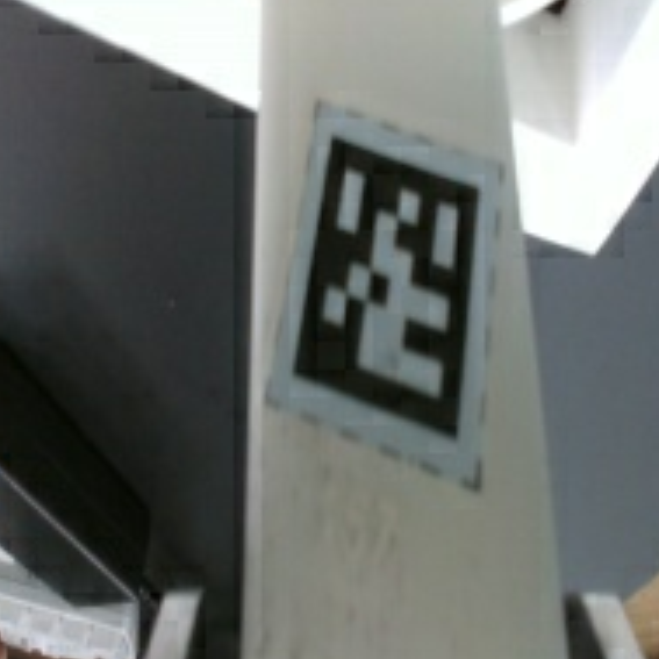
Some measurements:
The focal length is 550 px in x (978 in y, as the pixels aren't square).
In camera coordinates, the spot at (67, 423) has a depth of 29 cm.
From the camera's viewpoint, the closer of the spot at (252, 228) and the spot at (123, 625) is the spot at (252, 228).
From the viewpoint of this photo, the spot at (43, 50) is 18 cm away.
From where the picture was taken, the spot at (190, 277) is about 23 cm away.
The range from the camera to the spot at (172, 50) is 13 cm.
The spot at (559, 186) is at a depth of 14 cm.
